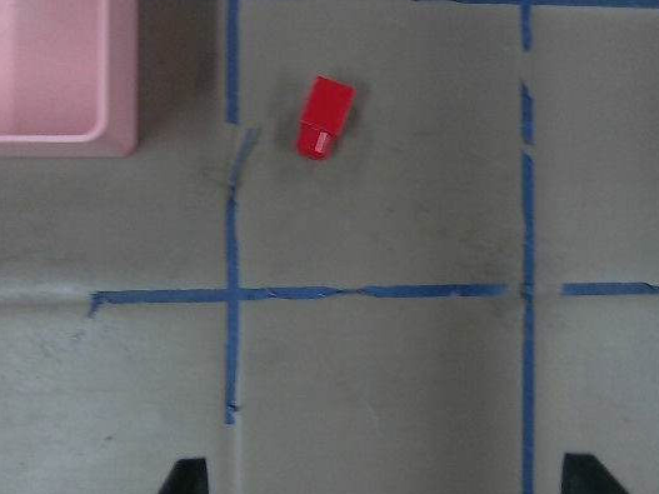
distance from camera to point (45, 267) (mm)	451
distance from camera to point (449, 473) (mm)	467
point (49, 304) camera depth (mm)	450
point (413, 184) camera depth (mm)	469
